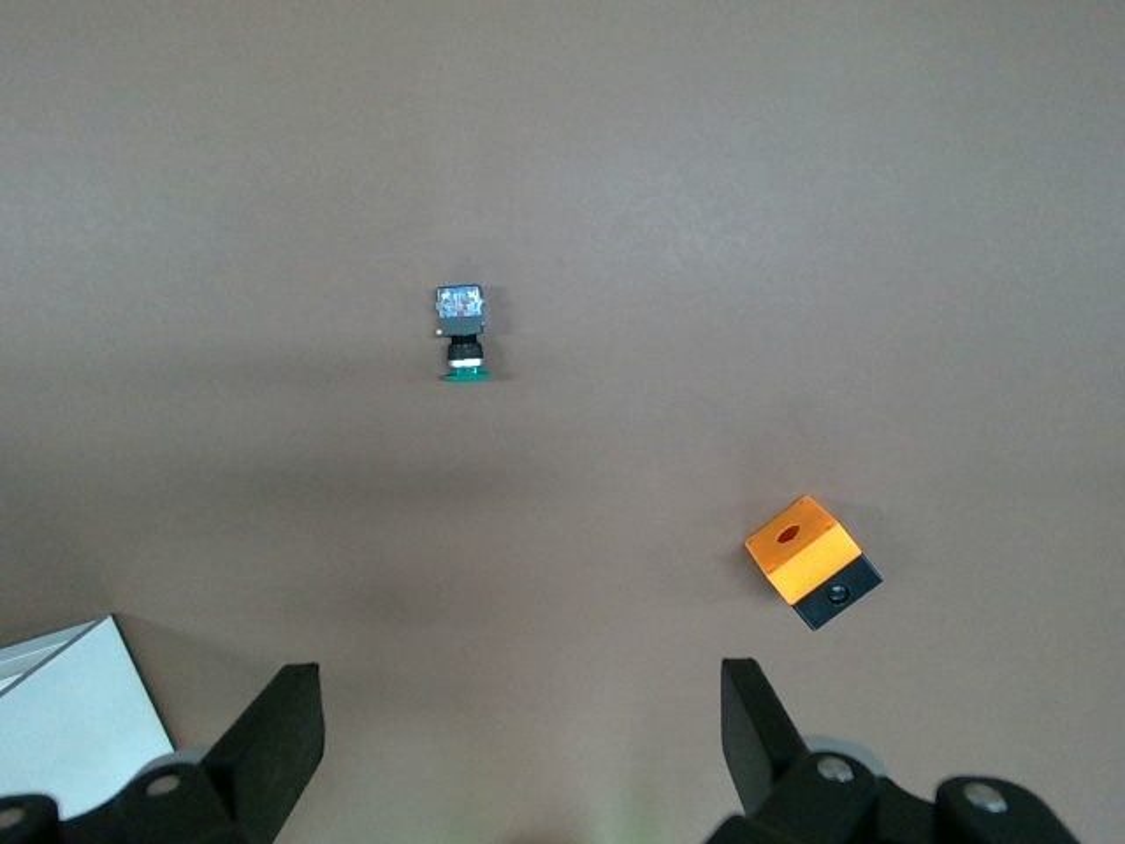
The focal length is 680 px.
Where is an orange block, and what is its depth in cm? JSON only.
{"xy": [802, 545], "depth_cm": 54.9}
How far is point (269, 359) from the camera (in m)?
0.578
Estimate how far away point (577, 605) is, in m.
0.627
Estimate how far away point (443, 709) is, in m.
0.650
